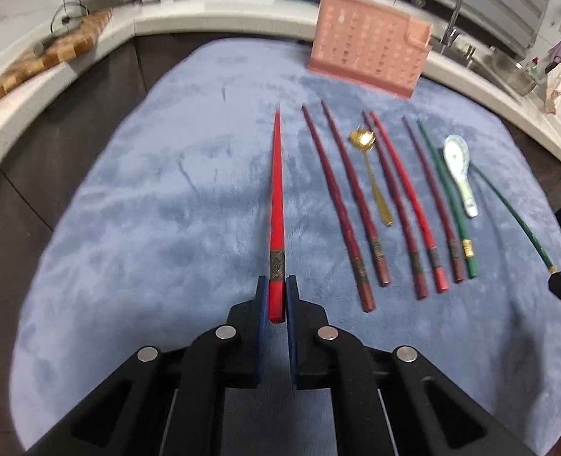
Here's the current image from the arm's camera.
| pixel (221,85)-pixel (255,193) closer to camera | Pixel (255,193) |
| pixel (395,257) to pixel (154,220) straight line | 0.192 m |
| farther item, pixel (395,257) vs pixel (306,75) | Pixel (306,75) |
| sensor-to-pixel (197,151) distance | 0.226 m |
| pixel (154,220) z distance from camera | 0.181 m |
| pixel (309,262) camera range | 0.180 m |
